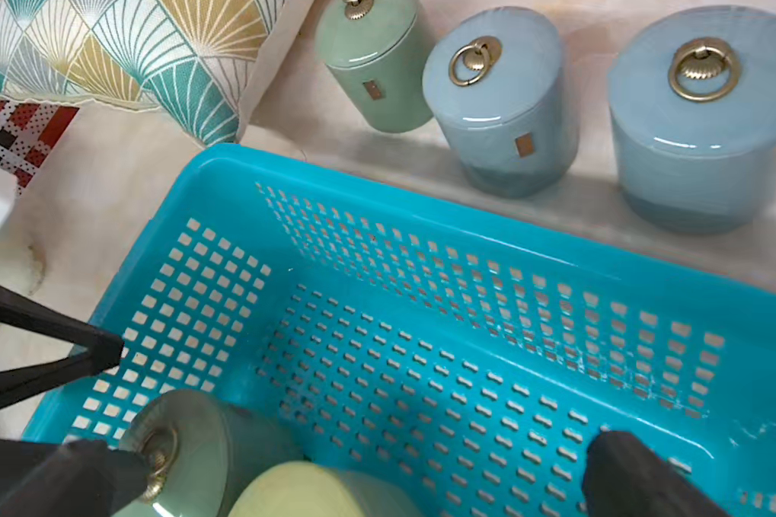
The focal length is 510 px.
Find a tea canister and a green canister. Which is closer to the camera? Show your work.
Tea canister: at (716, 76), depth ≈ 22.5 cm
Green canister: at (375, 38), depth ≈ 34.9 cm
Compare the depths: 22.5 < 34.9
Closer: tea canister
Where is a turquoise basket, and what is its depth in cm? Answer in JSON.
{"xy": [447, 339], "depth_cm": 31.8}
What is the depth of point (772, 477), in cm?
19.6
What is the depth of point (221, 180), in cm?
34.5
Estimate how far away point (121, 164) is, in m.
0.579
